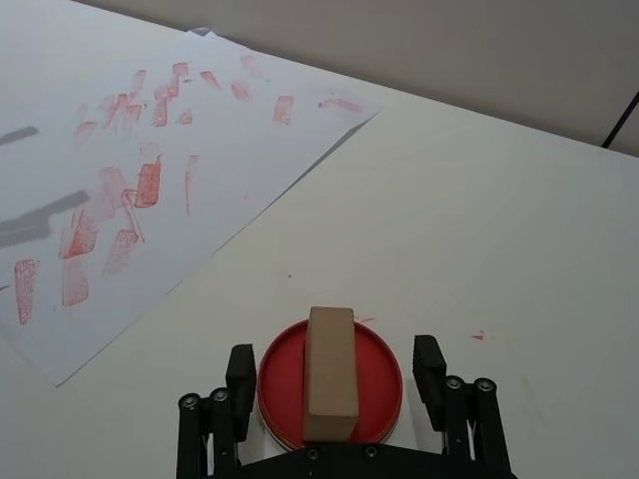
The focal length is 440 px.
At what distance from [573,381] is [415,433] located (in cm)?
8.9

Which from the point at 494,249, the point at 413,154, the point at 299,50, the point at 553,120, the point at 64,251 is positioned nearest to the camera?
the point at 64,251

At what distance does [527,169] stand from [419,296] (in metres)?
0.15

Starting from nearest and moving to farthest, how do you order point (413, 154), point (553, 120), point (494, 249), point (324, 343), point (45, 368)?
point (324, 343) < point (45, 368) < point (494, 249) < point (413, 154) < point (553, 120)

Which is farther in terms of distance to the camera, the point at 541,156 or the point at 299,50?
the point at 299,50

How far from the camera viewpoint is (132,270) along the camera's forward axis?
0.768 feet

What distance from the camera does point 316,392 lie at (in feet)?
0.48

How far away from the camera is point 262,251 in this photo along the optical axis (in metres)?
0.25

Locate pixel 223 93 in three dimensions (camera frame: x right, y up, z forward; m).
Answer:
(-0.078, 0.119, 0.353)

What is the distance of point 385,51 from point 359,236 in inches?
7.36

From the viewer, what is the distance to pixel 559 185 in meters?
0.32

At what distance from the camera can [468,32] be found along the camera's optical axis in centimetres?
33.1

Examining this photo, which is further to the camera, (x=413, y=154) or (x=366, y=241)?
(x=413, y=154)

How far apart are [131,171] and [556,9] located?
0.31 meters

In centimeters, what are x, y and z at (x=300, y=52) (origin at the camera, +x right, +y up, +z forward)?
(-1.8, 17.2, 39.9)

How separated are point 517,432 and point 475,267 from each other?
0.322 feet

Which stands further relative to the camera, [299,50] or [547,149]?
[299,50]

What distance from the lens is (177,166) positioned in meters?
0.29

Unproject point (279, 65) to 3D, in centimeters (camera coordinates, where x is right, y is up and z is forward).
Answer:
(-3.6, 15.5, 38.6)

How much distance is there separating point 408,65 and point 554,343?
0.828ft

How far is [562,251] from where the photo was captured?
0.28 m

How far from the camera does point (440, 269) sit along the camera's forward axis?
259 mm

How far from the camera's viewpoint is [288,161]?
0.31 meters
